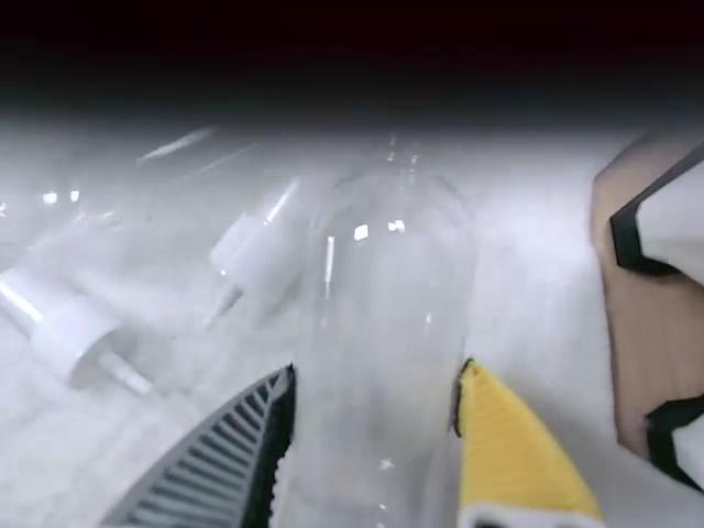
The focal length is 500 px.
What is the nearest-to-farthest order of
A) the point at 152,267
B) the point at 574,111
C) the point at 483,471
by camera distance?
1. the point at 483,471
2. the point at 574,111
3. the point at 152,267

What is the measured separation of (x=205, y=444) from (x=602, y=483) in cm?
11.0

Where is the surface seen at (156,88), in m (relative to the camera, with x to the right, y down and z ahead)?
(-0.060, -0.052, 0.149)

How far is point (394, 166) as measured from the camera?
0.14 metres

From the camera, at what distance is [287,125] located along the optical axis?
0.473ft

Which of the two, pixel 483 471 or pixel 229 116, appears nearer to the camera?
pixel 483 471

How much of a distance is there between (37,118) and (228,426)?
124mm

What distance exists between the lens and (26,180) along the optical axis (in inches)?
6.49

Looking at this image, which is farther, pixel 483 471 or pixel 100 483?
pixel 100 483

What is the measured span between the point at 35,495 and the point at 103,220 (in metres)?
0.11

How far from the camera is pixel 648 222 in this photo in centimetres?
11.7

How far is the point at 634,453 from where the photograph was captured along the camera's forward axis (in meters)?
0.14

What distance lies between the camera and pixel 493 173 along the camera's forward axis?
134 millimetres

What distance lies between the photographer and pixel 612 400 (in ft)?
0.45

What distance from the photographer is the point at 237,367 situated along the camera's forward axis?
0.520 feet

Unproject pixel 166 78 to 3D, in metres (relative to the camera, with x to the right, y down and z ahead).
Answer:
(-0.057, -0.055, 0.148)

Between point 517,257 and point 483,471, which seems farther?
point 517,257

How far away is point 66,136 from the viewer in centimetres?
16.0

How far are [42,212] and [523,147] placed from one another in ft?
0.50

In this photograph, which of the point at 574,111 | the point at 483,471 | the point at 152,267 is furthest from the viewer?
the point at 152,267

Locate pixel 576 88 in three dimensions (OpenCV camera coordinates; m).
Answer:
(0.054, -0.043, 0.124)

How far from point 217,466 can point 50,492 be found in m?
0.13

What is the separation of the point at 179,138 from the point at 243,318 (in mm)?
58
